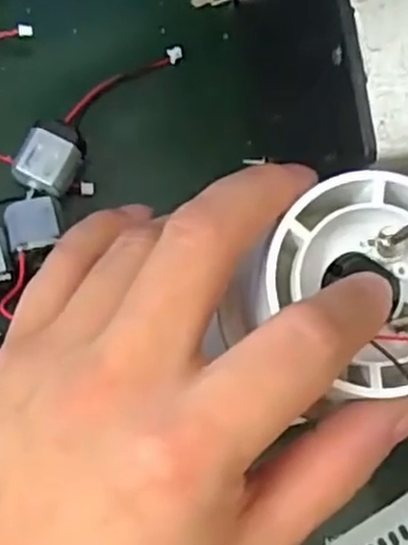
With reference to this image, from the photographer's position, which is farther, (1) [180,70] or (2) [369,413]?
(1) [180,70]

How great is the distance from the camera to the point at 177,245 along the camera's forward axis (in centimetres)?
15.6

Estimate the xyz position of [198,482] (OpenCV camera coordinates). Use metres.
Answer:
(-0.001, 0.041, 0.137)

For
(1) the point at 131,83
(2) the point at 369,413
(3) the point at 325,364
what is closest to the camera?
(3) the point at 325,364

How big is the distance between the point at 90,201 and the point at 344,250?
0.328 ft

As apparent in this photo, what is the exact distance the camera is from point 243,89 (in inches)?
10.64

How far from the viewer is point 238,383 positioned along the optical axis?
0.141 m

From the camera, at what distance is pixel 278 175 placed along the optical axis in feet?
0.568

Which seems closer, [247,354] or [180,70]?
[247,354]

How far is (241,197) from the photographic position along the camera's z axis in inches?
6.44

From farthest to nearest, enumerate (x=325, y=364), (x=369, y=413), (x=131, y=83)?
(x=131, y=83) → (x=369, y=413) → (x=325, y=364)

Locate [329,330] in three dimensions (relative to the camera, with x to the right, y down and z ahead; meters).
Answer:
(0.025, 0.012, 0.145)

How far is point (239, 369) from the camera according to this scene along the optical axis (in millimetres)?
143

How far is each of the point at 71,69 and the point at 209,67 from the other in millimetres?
49

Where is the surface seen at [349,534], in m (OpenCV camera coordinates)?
(0.051, 0.091, 0.244)

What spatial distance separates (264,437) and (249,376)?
1.3cm

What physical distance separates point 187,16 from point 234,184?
131 mm

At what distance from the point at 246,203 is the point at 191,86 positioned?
0.383 ft

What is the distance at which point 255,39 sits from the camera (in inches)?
10.76

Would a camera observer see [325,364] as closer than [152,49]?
Yes

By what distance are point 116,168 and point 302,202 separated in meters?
0.101

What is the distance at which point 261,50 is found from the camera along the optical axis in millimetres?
272

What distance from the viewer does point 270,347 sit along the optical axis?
0.471 feet
